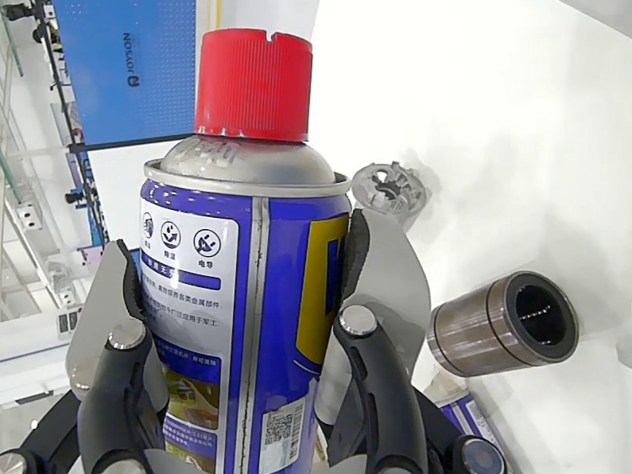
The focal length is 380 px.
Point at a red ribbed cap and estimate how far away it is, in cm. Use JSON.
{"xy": [253, 80], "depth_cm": 9.9}
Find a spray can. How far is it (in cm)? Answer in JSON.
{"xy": [243, 211], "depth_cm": 9.1}
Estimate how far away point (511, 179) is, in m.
0.228
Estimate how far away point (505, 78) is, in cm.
21.8
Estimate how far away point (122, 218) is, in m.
3.714
